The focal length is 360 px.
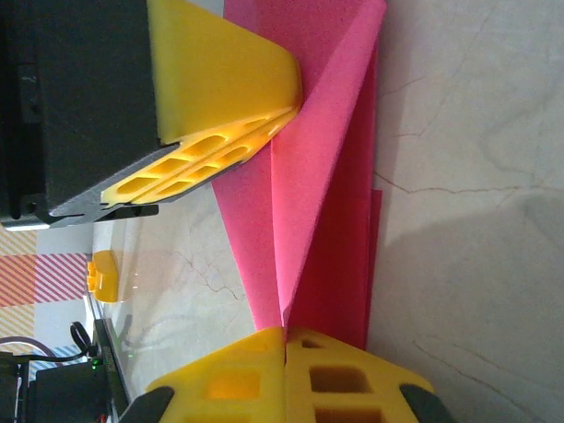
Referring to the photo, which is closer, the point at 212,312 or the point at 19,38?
the point at 19,38

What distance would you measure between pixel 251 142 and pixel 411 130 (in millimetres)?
48

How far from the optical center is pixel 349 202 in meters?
0.088

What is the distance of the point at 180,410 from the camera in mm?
57

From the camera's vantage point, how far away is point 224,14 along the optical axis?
0.139m

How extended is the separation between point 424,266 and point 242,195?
0.241 feet

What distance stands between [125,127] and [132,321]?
0.264 metres

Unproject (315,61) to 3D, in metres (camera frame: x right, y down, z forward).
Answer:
(0.009, -0.040, 0.096)

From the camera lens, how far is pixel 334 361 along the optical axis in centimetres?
7.2

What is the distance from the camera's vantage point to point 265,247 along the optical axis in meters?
0.119

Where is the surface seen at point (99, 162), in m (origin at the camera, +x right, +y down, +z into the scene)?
(-0.042, -0.011, 0.083)

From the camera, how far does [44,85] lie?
8.5 cm

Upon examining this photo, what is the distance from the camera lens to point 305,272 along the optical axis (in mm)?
98

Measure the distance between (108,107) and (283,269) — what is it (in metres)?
0.060

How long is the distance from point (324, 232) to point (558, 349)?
0.171 feet

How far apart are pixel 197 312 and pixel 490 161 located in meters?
0.151

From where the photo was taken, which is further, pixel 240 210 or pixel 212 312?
pixel 212 312

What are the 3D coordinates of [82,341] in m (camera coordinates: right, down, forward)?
(-0.234, 0.152, 0.420)

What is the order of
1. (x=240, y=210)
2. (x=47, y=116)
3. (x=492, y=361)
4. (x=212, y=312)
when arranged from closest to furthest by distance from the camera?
(x=492, y=361) < (x=47, y=116) < (x=240, y=210) < (x=212, y=312)

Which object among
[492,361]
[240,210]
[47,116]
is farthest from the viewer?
[240,210]

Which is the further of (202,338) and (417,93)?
(202,338)

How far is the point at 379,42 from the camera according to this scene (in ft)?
0.279

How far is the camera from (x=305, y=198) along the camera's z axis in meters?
0.097
